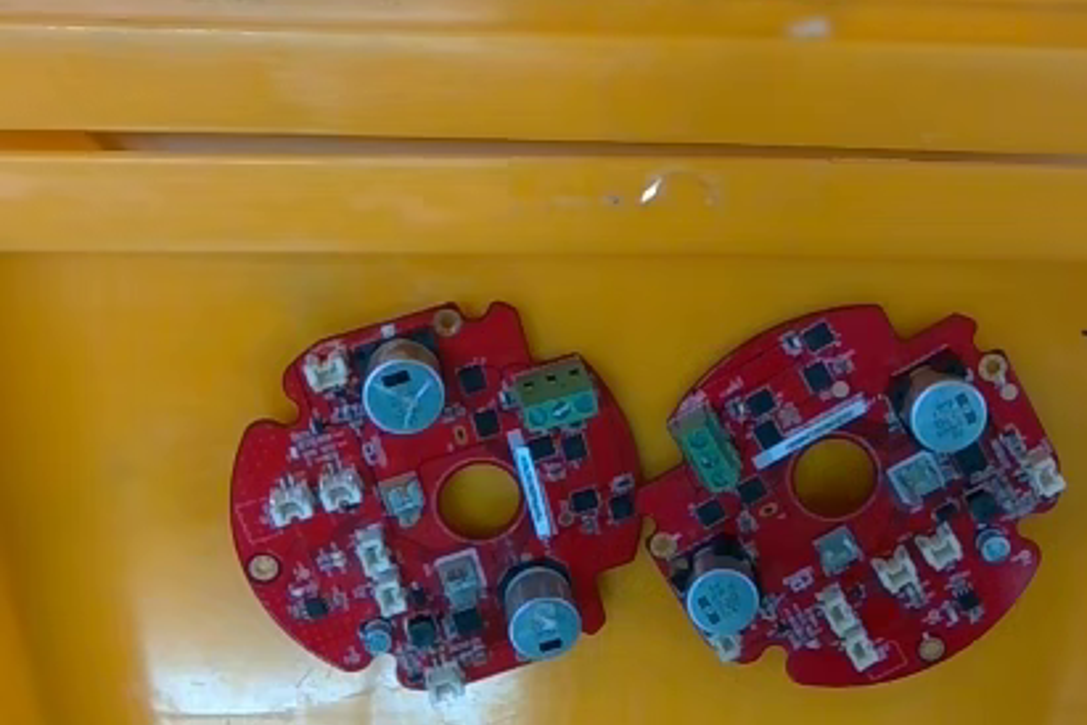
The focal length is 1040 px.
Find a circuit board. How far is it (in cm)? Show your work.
Location: (953, 448)
Edge pixels: (672, 586), (1029, 408)
Size in pixels = √((1029 - 672)² + (586 - 408)²) = 399 px
Physical size ≈ 8.9 cm
Depth = focal length × physical size / size in pixels = 1040 × 8.9 / 399 = 23.2 cm
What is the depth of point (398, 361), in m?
0.205
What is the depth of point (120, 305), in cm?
22.3
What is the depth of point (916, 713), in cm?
27.4
